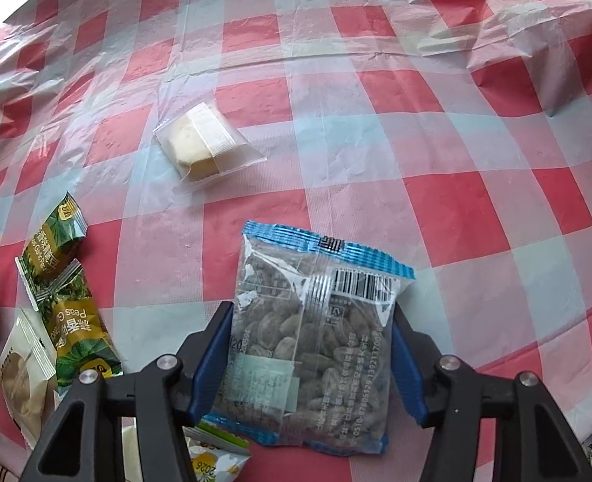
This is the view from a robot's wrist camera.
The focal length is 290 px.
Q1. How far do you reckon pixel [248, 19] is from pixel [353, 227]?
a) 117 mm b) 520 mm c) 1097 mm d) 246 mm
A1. d)

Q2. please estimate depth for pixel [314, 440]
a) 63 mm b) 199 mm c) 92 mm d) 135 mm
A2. c)

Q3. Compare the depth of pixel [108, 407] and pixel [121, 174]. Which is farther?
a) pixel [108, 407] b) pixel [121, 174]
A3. b)

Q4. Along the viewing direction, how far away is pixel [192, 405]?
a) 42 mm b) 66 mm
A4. b)

